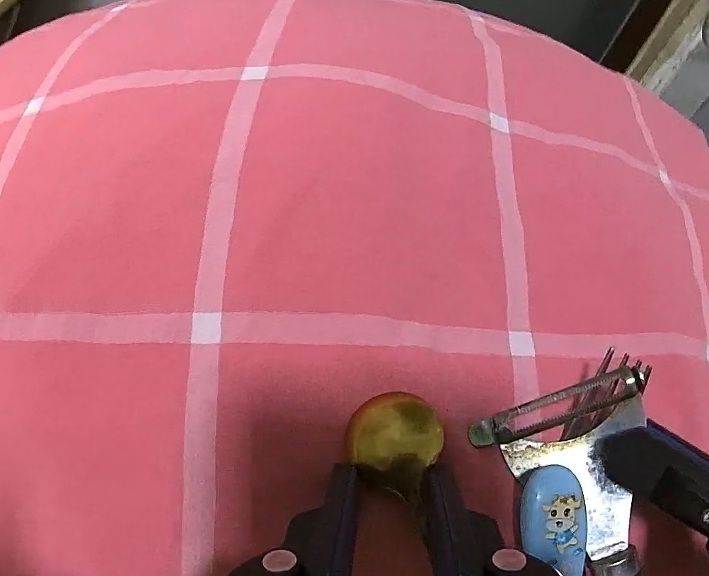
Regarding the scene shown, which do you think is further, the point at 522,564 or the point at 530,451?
the point at 530,451

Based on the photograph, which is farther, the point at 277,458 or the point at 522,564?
the point at 277,458

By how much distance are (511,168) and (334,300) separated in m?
0.097

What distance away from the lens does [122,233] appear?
0.428 feet

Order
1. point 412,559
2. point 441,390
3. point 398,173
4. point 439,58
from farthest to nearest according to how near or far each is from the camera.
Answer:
point 439,58 → point 398,173 → point 441,390 → point 412,559

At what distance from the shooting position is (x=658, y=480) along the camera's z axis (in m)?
0.095

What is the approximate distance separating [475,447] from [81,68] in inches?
9.17

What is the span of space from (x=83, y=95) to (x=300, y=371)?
15.5cm

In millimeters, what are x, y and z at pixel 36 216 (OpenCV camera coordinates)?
(-119, -33, 130)

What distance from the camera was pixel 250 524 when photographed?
104 mm

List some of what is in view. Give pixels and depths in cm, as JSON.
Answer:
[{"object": "blue-handled cartoon spoon", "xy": [557, 523], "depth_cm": 9.9}, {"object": "gold spoon", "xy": [396, 440], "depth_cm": 11.2}, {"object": "pink checked tablecloth", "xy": [258, 216], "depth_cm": 13.8}, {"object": "steel peeler", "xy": [569, 435], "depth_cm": 12.0}]

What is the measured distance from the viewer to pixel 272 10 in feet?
0.611

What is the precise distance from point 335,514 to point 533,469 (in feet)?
0.212

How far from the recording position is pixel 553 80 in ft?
0.672

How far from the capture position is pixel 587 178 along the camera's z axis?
0.578 ft

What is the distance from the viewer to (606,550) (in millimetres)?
100

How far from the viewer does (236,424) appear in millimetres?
115

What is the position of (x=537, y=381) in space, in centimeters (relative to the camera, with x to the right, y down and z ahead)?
(6.1, 3.0, 13.3)
